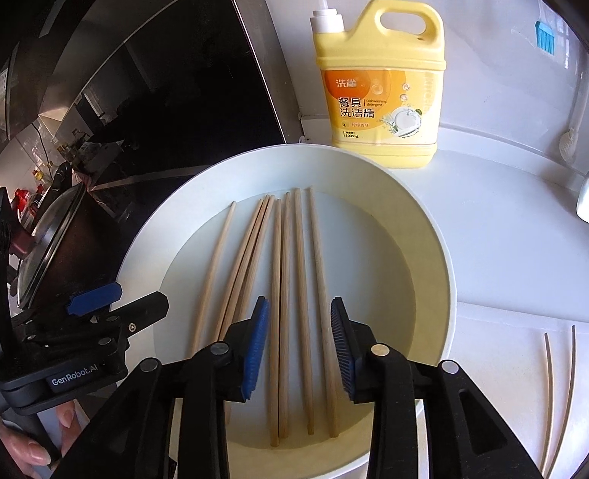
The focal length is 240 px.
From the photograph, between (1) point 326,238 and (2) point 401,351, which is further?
(1) point 326,238

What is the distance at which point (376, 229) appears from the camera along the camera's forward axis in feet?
0.694

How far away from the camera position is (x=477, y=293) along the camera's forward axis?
16.8 cm

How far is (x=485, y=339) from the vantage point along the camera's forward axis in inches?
5.38

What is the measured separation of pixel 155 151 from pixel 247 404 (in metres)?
0.460

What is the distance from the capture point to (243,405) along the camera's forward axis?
14.9 centimetres

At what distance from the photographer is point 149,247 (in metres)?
0.225

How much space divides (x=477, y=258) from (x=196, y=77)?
39.8cm

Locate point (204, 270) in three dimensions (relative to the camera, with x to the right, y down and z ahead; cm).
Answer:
(-9.5, 3.2, 23.4)

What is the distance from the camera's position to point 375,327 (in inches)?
6.46

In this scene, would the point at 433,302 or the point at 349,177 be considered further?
the point at 349,177

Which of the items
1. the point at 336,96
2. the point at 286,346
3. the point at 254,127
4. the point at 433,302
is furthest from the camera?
the point at 254,127

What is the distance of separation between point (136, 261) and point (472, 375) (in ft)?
1.101

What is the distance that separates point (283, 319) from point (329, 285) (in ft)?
0.157

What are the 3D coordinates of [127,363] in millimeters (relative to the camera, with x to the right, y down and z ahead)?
(-152, 108, 148)

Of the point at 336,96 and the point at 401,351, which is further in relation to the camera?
the point at 336,96

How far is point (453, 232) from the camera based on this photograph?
0.690 ft

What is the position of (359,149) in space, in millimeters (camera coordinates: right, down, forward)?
(79, -111, 267)

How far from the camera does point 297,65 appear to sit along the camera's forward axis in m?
0.269

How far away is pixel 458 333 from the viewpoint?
149mm

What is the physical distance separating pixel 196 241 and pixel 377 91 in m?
0.261

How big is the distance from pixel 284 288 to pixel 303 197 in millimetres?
104

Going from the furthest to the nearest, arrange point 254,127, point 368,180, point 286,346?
point 254,127, point 368,180, point 286,346
